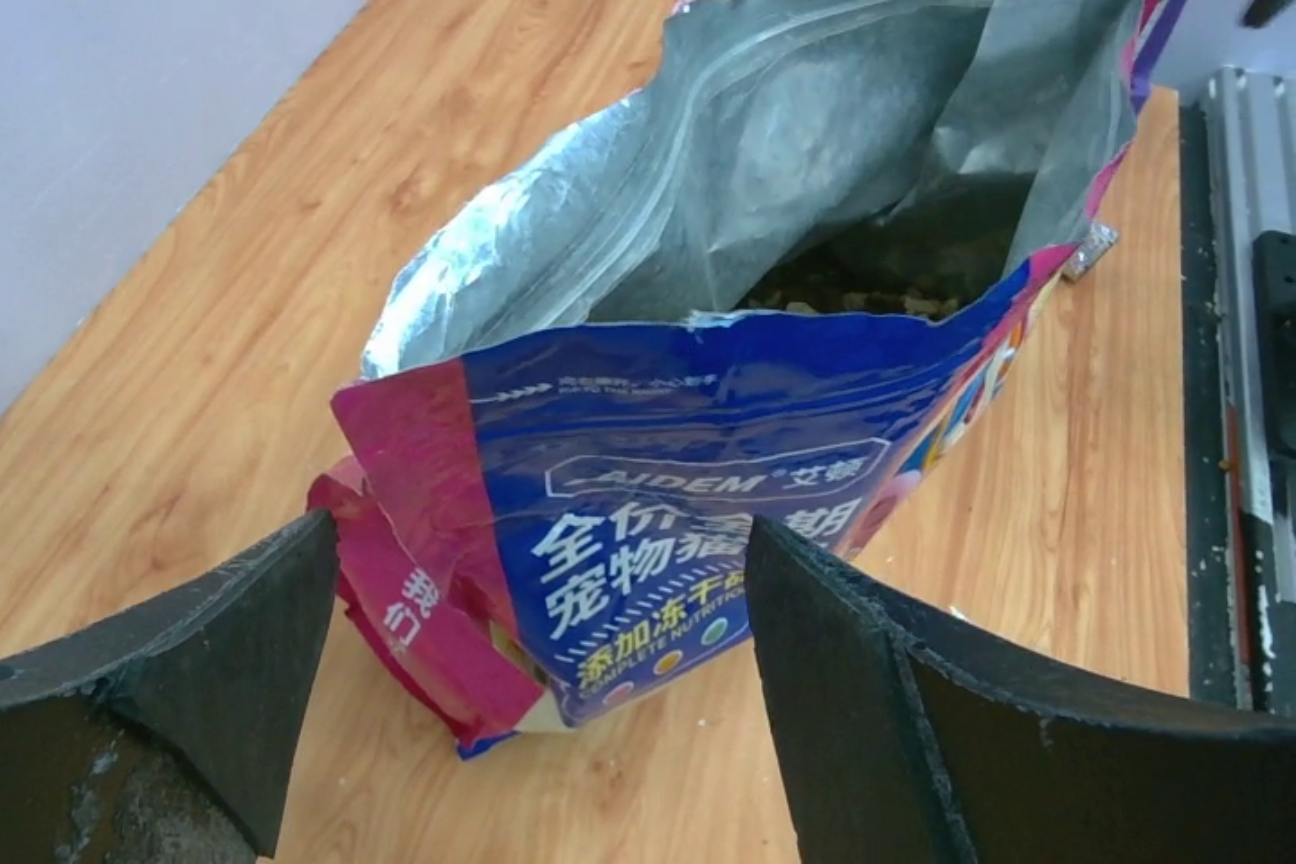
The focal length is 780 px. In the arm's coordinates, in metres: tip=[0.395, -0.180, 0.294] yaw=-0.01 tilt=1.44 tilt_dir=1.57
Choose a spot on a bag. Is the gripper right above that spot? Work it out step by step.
Bag: at (868, 144)
Where the gripper would land: (553, 642)
Offset right in the image ≈ 0.105 m
Offset up in the image ≈ 0.156 m
Image right, in the arm's axes = (cos(yaw), sin(yaw)) = (cos(-0.01), sin(-0.01)) = (1.000, -0.010)
Image up, in the arm's axes = (-sin(yaw), cos(yaw)) = (0.010, 1.000)
Move = offset right × image right + offset up × image up = 0.105 × (1.000, -0.010) + 0.156 × (0.010, 1.000) = (0.107, 0.155) m
Goal = tip + move = (0.395, -0.180) + (0.107, 0.155) = (0.502, -0.025) m
Distance to move = √(0.107² + 0.155²) = 0.188 m
Lined up (within 0.02 m)? 0.188 ≥ 0.02, so no
